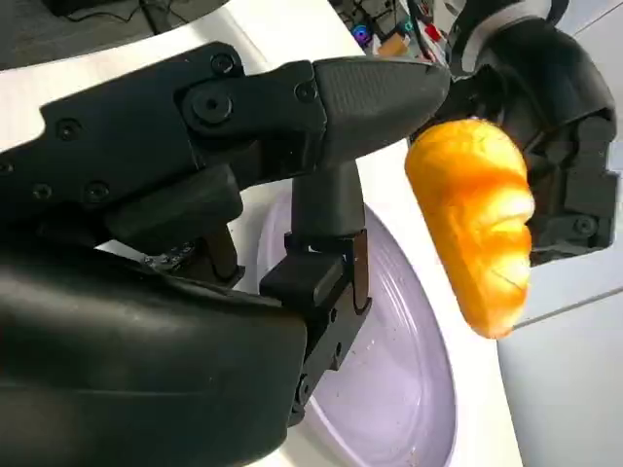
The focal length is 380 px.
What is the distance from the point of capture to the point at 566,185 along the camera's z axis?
162 mm

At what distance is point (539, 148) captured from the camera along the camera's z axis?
0.17 meters

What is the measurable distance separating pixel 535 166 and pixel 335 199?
0.11m

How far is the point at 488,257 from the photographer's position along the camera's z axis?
0.14 m

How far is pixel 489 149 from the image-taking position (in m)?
0.14

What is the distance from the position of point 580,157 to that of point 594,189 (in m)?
0.01

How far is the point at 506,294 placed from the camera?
0.14m

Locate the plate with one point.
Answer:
[389,370]

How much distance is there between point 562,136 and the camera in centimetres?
16.4

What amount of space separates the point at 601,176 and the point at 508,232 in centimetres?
6.4

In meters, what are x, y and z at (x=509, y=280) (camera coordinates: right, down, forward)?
(0.071, 0.016, 0.136)

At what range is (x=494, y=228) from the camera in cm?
13.4

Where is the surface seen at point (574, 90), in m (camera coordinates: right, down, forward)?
(0.112, -0.063, 0.161)

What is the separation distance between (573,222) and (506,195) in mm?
53

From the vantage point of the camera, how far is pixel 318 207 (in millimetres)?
125
